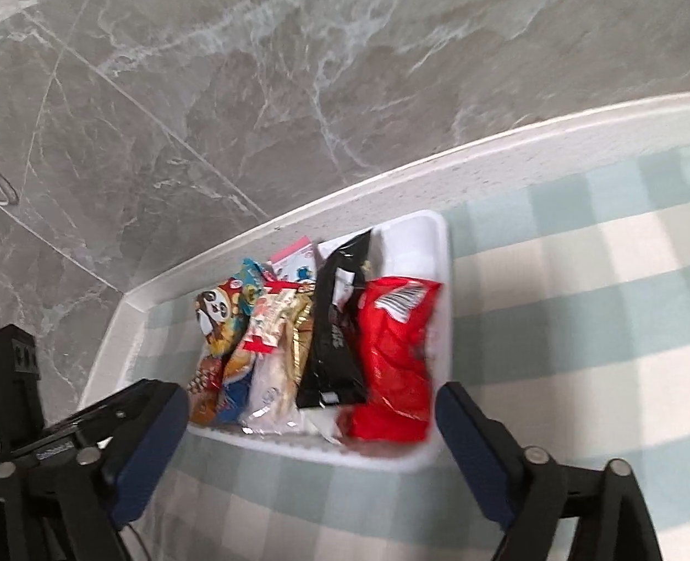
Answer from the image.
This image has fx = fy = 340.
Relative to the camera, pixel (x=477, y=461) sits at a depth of 7.8 cm.
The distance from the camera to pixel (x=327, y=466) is 22.2 cm.
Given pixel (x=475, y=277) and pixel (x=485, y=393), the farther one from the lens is pixel (x=475, y=277).
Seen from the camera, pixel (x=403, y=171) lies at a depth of 27.0 cm.
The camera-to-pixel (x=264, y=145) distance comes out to 27.2 cm.
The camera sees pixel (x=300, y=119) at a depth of 24.7 cm.
